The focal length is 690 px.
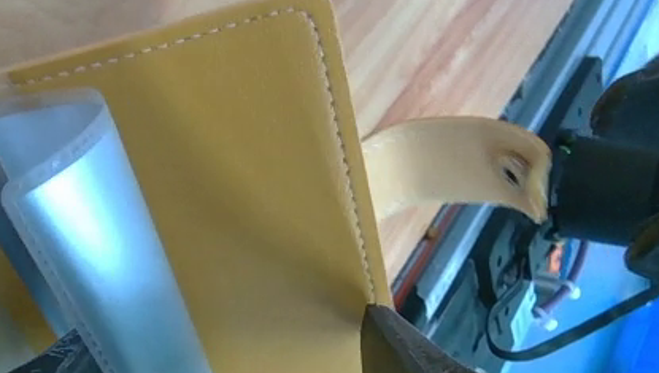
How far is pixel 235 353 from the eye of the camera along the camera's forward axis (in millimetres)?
145

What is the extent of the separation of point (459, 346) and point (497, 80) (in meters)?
0.140

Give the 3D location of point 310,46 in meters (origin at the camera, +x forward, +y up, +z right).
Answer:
(0.120, 0.024, -0.004)

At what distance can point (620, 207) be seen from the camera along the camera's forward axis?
0.400 m

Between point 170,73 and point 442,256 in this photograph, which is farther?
point 442,256

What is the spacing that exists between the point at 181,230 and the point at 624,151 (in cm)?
33.4

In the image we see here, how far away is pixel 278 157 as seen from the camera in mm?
128

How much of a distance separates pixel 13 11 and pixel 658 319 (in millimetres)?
713

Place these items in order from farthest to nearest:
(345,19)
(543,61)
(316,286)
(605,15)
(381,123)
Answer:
(605,15) > (543,61) > (381,123) > (345,19) > (316,286)

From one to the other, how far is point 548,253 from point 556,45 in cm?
13.5

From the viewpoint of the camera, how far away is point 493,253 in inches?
14.61

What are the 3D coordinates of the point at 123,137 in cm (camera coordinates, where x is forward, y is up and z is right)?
(12.3, 0.9, -3.8)

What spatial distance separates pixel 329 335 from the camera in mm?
146

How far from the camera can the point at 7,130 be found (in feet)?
0.360

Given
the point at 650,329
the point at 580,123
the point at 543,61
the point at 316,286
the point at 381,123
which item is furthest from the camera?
the point at 650,329

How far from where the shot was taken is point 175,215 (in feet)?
0.427

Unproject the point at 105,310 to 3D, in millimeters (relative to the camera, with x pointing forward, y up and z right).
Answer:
(103, -19, -35)

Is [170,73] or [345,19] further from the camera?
[345,19]

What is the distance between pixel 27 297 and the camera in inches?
5.53

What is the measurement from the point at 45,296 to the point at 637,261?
4.52 inches

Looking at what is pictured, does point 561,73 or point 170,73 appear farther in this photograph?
point 561,73

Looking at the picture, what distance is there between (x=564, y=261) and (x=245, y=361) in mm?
409

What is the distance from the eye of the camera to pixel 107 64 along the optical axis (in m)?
0.118
